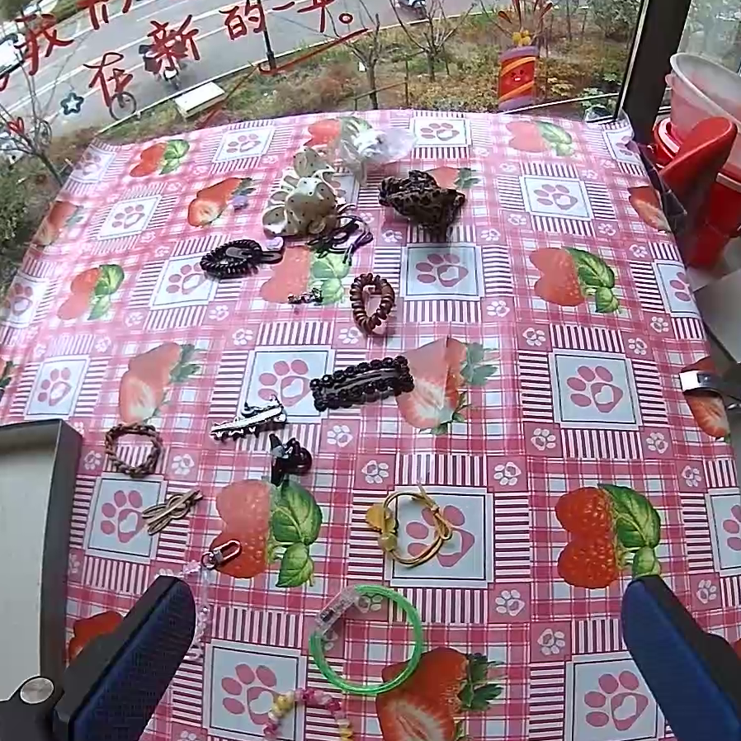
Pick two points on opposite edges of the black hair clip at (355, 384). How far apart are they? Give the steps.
Real span ≈ 8.0 cm
Edges: (313, 395), (410, 371)
Apparent span = √((410 - 313)² + (395 - 371)²) = 100 px
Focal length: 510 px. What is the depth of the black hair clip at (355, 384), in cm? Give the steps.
Distance from the camera = focal length × real span / apparent span = 510 × 8.0 / 100 = 40.8 cm
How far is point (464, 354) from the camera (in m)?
0.41
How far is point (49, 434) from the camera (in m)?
0.38
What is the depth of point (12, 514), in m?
0.36
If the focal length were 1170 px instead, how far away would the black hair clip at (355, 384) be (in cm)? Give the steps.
Distance from the camera = focal length × real span / apparent span = 1170 × 8.0 / 100 = 93.6 cm
